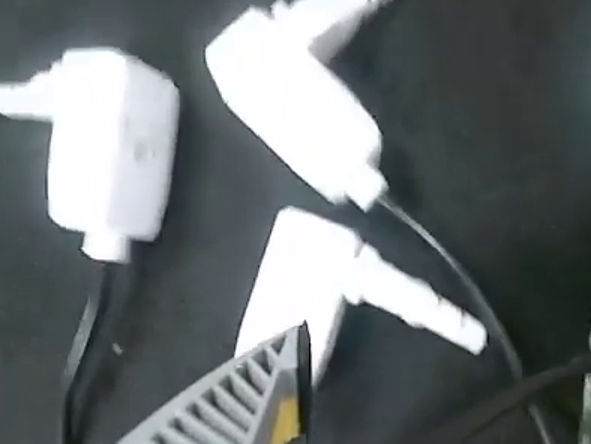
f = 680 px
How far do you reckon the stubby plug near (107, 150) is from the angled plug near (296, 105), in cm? 5.3cm.
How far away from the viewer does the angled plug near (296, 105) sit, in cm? 17.8cm.
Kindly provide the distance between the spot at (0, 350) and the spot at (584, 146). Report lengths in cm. 18.6cm.
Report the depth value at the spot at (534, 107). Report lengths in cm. 18.6cm.
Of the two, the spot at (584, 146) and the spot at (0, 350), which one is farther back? The spot at (0, 350).
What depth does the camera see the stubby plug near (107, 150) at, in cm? 18.9cm.
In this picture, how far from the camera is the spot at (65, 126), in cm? 19.2cm.
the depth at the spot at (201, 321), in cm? 20.5cm.
